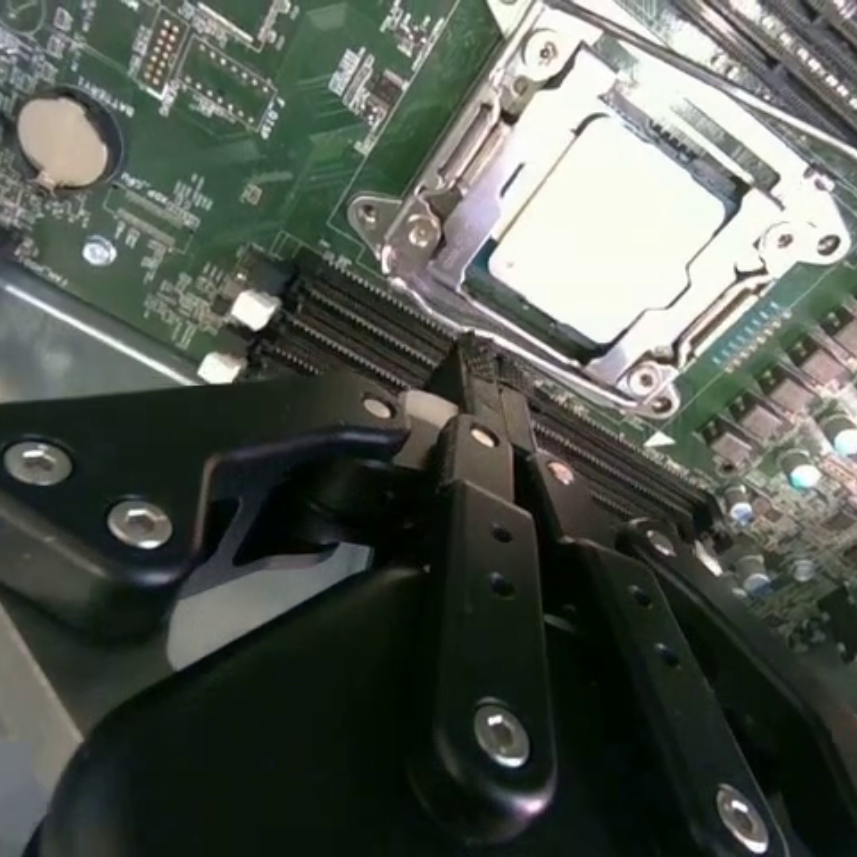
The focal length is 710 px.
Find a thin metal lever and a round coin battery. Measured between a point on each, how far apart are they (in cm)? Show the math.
Thin metal lever: at (732, 90), depth ≈ 14.7 cm
Round coin battery: at (59, 141), depth ≈ 15.8 cm
Offset across the image ≈ 14.7 cm
Depth offset = 15.8 - 14.7 = 1.1 cm
Straight-line distance = √(offset across the image² + depth offset²) = √(14.7² + 1.1²) = 14.7 cm
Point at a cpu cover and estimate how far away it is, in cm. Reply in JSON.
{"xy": [647, 349], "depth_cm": 17.9}
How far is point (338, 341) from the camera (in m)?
0.19
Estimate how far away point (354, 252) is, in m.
0.17
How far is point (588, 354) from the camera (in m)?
0.18
